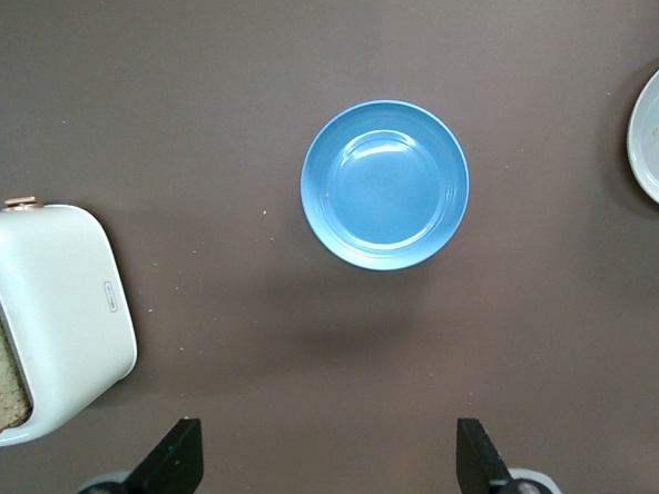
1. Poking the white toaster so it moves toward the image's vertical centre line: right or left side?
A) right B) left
B)
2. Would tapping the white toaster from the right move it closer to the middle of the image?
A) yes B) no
B)
